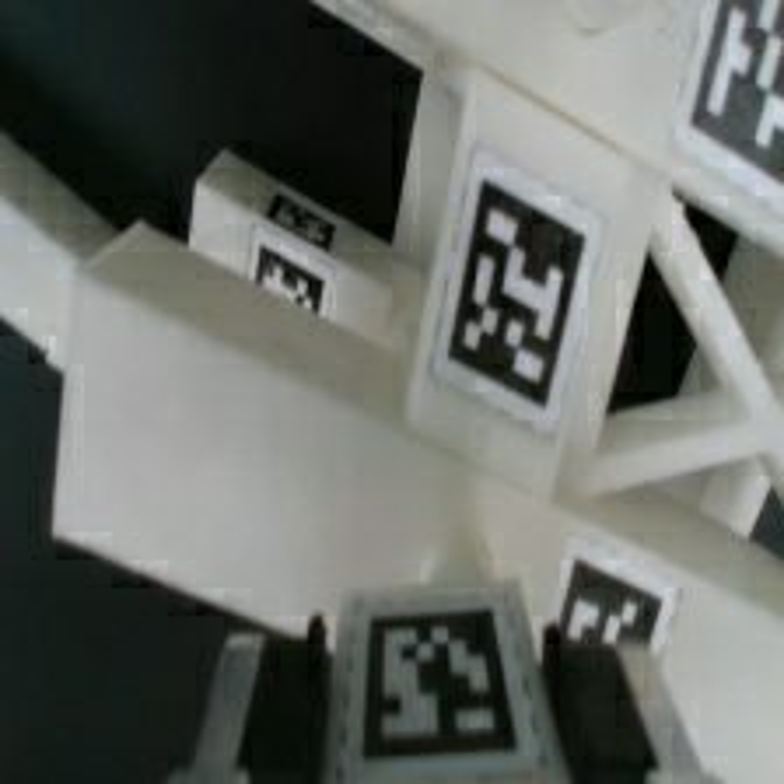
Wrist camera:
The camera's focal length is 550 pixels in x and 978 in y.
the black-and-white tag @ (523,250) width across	24mm
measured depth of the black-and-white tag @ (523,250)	100mm
